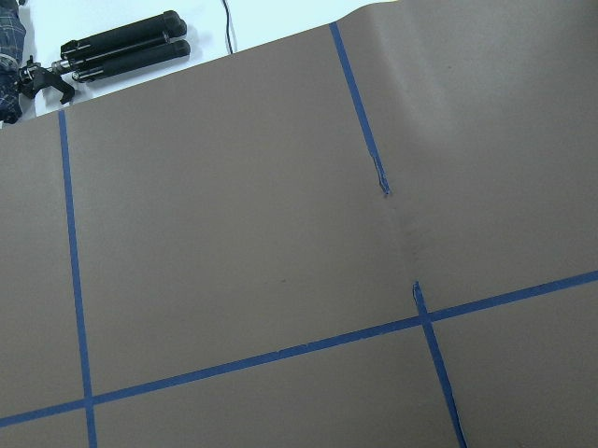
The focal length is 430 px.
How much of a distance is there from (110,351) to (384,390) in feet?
1.061

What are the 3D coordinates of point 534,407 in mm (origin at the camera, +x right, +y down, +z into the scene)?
(237, 182, 436)

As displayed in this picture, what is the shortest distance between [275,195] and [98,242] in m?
0.237

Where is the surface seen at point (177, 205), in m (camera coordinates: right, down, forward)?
(-0.156, -0.026, 0.554)

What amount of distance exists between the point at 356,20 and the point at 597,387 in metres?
0.510

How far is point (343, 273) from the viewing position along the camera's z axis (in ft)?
1.637

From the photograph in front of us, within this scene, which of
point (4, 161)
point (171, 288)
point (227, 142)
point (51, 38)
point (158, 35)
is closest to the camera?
point (171, 288)

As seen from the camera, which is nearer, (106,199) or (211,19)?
(106,199)

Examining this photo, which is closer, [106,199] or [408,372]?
[408,372]

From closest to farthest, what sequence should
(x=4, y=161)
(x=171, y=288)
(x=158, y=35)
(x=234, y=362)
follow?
(x=234, y=362) < (x=171, y=288) < (x=4, y=161) < (x=158, y=35)

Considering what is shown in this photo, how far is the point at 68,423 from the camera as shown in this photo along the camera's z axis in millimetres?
509

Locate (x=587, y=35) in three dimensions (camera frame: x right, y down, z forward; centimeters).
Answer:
(34.6, -23.0, 51.9)

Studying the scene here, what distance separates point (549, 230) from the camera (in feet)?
1.555

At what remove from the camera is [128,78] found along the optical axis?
28.56 inches

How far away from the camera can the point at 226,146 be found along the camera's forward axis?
0.563 m

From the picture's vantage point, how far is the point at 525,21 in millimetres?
536

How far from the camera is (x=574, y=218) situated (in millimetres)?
473

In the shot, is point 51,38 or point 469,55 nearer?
point 469,55

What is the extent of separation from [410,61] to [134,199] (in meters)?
0.396

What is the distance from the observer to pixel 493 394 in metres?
0.445

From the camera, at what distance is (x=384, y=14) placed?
22.46 inches

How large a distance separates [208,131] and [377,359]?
1.160 ft

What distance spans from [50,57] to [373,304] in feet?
2.318
